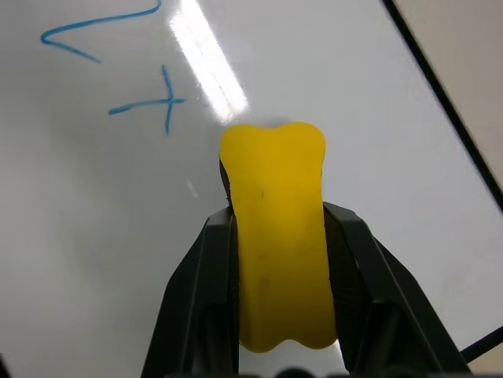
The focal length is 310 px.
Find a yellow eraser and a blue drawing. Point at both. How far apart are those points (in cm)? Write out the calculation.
Yellow eraser: at (271, 164), depth ≈ 9.2 cm
Blue drawing: at (56, 31), depth ≈ 12.1 cm
Difference in the image plane ≈ 9.9 cm
Depth difference = 12.1 - 9.2 = 2.9 cm
Total distance = √(difference in the image plane² + depth difference²) = √(9.9² + 2.9²) = 10.3 cm
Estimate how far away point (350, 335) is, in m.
0.07
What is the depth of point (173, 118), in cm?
12.5
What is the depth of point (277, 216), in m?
0.09
